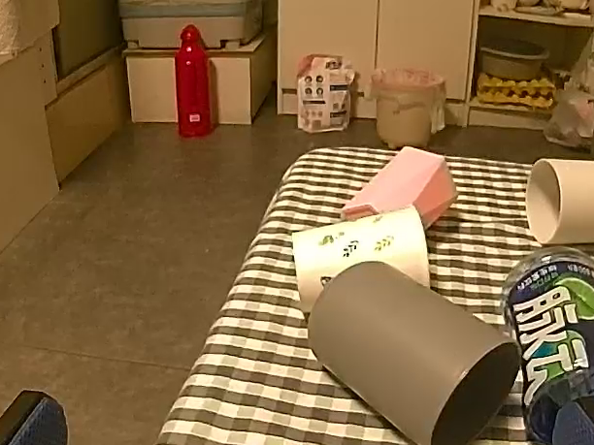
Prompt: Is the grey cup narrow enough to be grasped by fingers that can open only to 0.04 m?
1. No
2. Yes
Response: 1. No

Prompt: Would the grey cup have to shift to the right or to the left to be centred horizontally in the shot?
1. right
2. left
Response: 2. left

